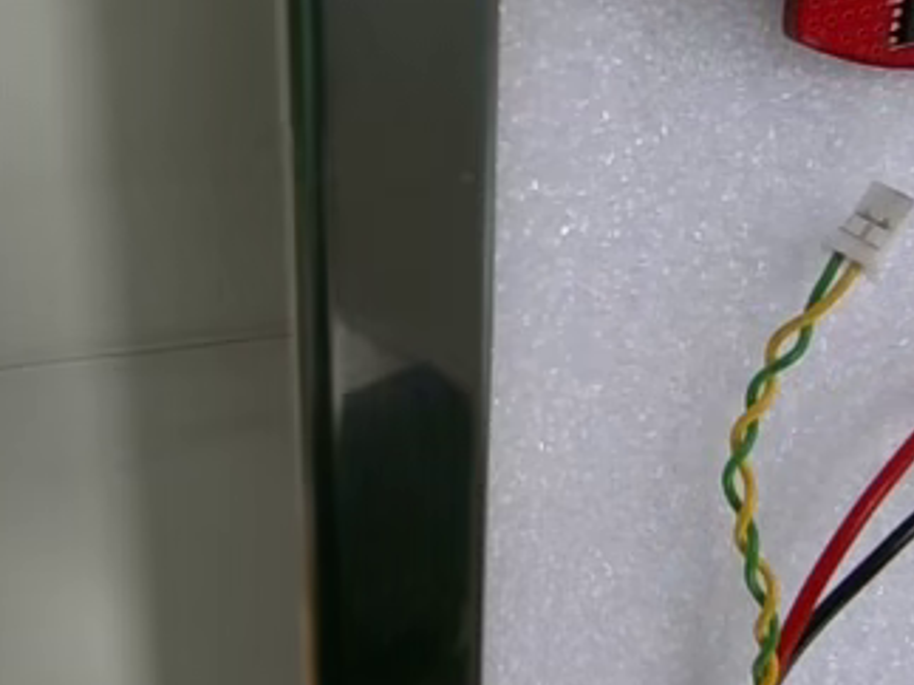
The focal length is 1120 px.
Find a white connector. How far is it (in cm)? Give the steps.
Position in the image: (881, 219)
Opposite edges: (850, 259), (894, 190)
Size in pixels = sqrt((894 - 850)**2 + (259 - 190)**2) = 82 px
Actual size ~ 1.0 cm
Distance = focal length * actual size / size in pixels = 1120 * 1.0 / 82 = 13.7 cm
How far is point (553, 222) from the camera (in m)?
0.129
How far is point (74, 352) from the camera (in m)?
0.110
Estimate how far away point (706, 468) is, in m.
0.149
